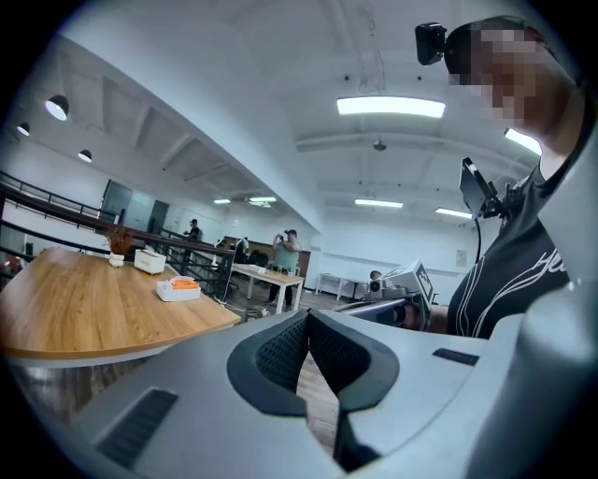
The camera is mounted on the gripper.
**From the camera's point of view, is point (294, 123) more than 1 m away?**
Yes

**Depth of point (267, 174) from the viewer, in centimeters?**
It's roughly 258.3 cm from the lens.

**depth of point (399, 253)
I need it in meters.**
It's 4.846 m away.

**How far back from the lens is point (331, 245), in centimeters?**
Maybe 585.2 cm.

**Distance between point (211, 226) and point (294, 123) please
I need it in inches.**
roughly 280.8 in

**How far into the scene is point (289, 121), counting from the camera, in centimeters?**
Approximately 273.1 cm.

